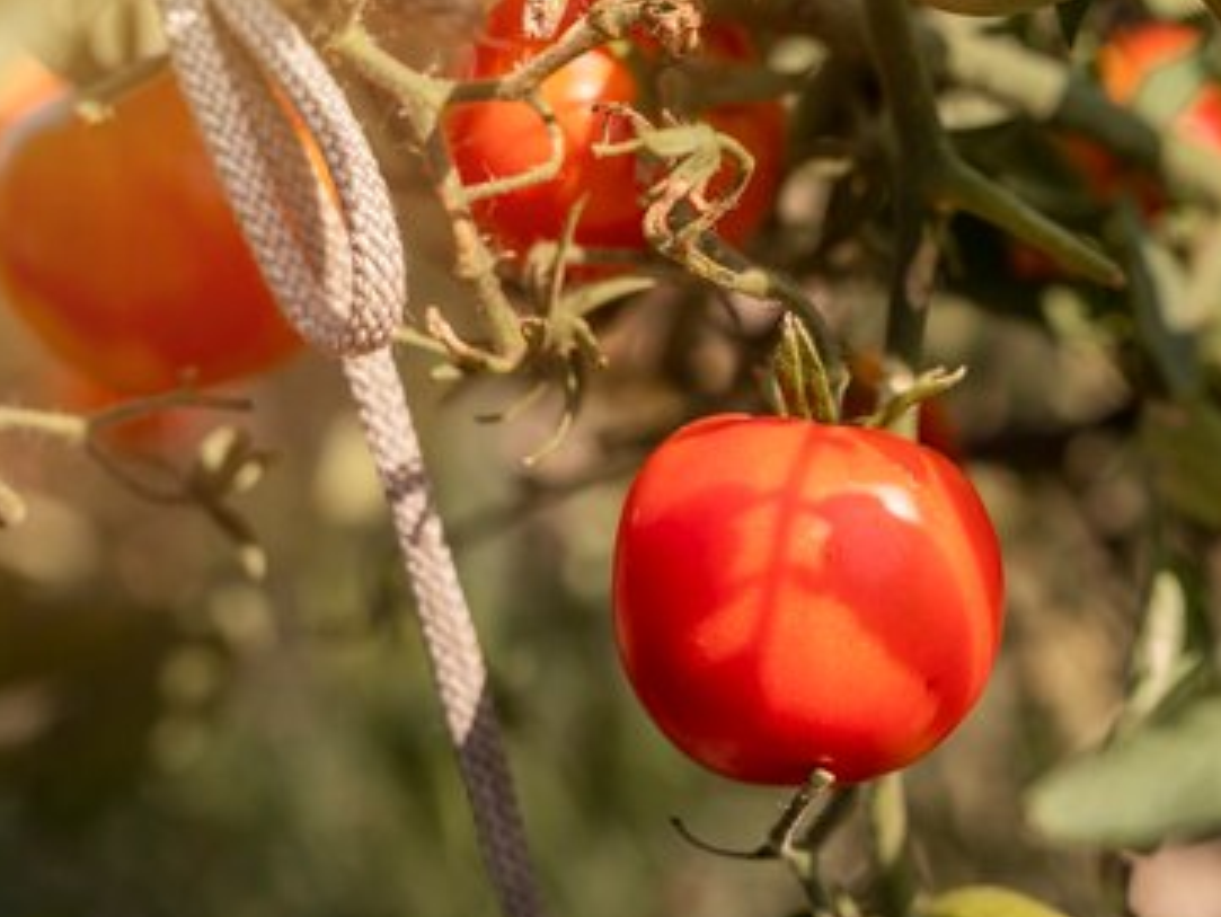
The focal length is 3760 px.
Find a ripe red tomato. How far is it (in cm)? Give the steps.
Position in the image: (803, 597)
Endpoints: (617, 539), (996, 651)
Size in pixels = √((996 - 617)² + (651 - 539)²) = 395 px
Real size ≈ 7.0 cm
Depth = focal length × real size / size in pixels = 3760 × 7.0 / 395 = 66.6 cm
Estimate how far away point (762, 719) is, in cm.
66.0
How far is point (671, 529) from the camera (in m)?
0.667
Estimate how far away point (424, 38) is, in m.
0.767
